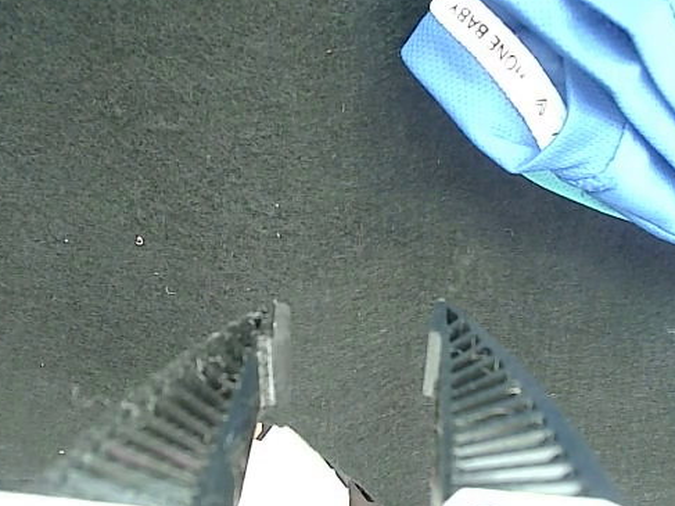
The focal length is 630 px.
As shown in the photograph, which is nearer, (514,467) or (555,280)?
(514,467)

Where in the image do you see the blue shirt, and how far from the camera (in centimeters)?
(617,54), 15.4 centimeters

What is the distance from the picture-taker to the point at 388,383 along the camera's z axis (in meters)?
0.262

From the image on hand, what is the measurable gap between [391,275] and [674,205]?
3.78 inches

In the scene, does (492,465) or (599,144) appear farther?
(599,144)

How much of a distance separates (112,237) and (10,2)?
86 millimetres

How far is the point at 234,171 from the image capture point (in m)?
0.218

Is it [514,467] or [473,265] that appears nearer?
[514,467]

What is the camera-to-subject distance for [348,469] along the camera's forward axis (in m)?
0.284

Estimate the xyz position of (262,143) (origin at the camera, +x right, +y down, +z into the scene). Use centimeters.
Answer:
(-2.6, -3.8, 21.3)

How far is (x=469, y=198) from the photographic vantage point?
8.79 inches

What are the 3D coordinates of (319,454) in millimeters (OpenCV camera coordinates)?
(-8, 88, 280)

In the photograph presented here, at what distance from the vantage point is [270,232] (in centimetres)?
22.9

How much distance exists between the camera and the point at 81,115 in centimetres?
20.8

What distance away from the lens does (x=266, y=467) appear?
27.5cm

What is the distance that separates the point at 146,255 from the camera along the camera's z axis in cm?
23.5

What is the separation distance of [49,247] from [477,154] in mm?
160

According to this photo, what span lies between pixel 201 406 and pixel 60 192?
151 millimetres
